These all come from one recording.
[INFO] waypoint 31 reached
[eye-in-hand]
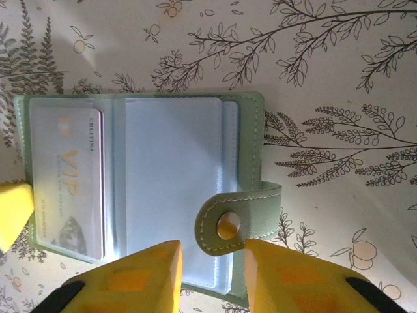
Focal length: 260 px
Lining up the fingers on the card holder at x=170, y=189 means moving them 2 cm left and 0 cm up.
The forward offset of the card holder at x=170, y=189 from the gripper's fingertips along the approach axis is 4 cm.
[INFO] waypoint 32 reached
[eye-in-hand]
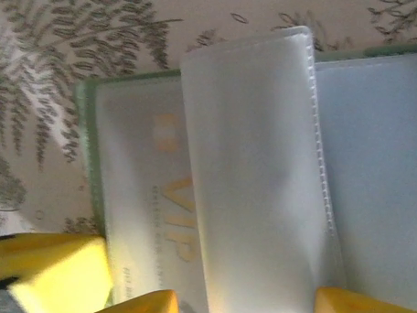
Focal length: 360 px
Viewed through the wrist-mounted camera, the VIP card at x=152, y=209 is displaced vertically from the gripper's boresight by 1 cm up.
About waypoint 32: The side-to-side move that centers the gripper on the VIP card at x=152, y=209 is 3 cm left.
